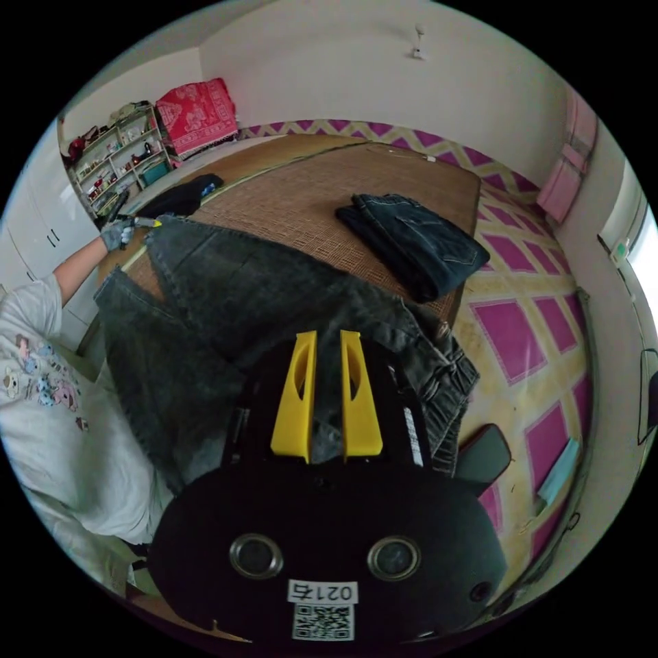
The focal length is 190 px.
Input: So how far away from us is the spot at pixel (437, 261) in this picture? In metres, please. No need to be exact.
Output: 0.39
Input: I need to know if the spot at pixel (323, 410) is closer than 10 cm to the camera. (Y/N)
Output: N
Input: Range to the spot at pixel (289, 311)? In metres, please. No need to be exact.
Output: 0.39
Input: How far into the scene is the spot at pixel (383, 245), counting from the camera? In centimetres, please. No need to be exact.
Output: 46
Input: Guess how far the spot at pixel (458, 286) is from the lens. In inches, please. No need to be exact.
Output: 17
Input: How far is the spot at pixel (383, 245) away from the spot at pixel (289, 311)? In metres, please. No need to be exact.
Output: 0.29
